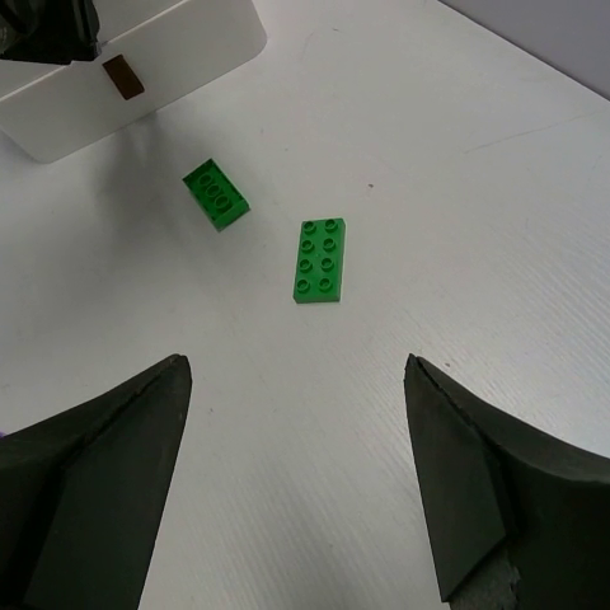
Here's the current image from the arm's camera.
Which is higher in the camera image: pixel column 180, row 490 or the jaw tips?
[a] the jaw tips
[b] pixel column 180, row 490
a

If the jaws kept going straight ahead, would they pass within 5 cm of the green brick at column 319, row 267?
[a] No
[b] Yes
a

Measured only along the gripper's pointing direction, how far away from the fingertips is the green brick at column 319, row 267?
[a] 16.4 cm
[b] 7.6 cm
a

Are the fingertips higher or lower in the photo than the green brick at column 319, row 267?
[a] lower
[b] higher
a

